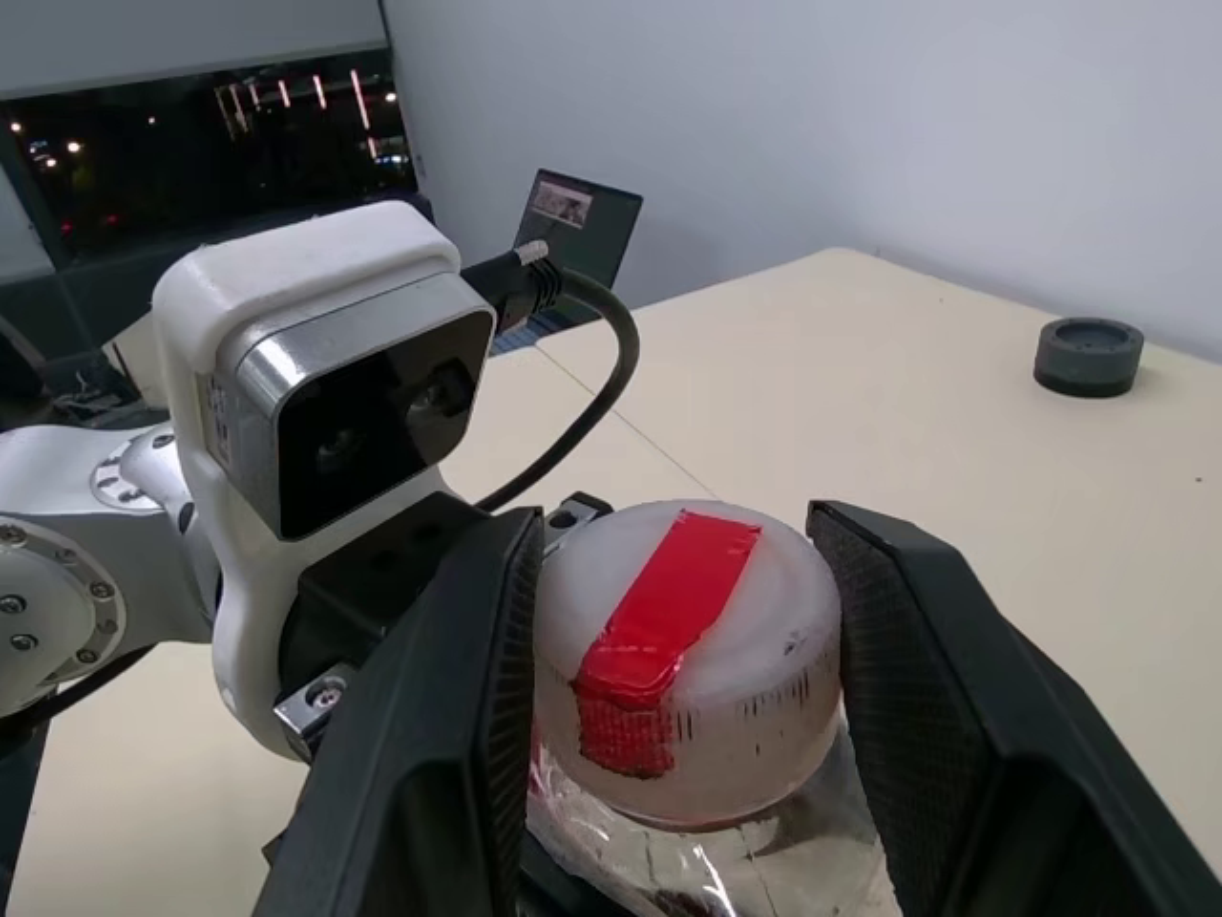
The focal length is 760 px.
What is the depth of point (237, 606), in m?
0.152
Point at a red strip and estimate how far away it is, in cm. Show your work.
Pixel: (676, 600)
Edge pixels: (606, 766), (700, 516)
Apparent span = √((700 − 606)² + (766 − 516)²) = 267 px
Real span ≈ 3.3 cm
Distance = focal length × real span ÷ apparent span = 760 × 3.3 ÷ 267 = 9.4 cm
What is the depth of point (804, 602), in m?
0.086
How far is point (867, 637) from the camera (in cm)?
8.1
